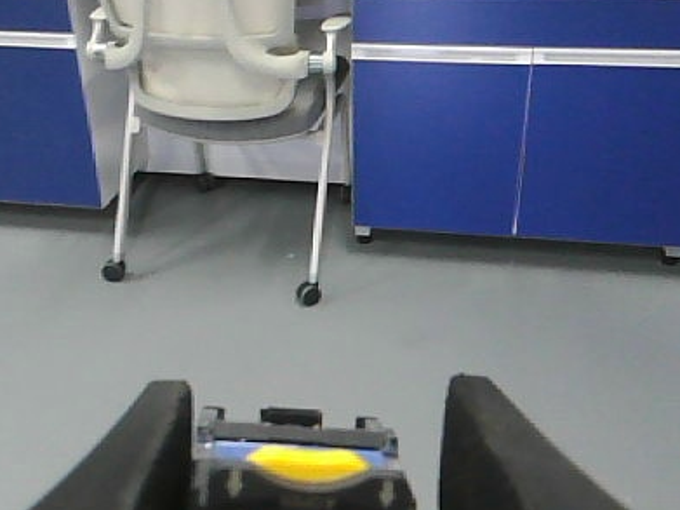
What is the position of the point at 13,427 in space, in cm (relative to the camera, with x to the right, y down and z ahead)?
(-61.1, 32.2, 161.6)

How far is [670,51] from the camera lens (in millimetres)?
1810

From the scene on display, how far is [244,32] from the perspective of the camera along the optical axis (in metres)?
1.710

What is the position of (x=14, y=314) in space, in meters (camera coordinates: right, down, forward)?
(-0.735, 0.134, 1.943)

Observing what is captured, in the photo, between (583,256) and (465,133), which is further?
(583,256)

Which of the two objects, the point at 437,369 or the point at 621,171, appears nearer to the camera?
the point at 437,369

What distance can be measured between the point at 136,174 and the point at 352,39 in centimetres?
97.2

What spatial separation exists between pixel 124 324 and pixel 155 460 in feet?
6.134

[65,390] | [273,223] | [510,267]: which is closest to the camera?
[65,390]

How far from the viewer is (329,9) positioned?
6.265ft

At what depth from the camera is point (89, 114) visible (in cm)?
210.0

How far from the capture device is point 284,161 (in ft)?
8.090

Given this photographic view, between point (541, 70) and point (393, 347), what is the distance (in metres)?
0.677

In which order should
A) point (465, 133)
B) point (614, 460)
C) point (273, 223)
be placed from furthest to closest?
1. point (273, 223)
2. point (465, 133)
3. point (614, 460)

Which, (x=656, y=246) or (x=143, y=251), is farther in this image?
(x=143, y=251)

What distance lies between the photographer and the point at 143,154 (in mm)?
2443

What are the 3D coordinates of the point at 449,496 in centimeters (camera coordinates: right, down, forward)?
(1.4, 3.0, 11.0)

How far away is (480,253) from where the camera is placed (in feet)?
7.147

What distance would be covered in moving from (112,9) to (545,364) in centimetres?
115.3

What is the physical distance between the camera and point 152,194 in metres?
2.486

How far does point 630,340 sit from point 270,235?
921 mm

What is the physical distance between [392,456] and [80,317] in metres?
1.925

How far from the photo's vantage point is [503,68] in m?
1.874
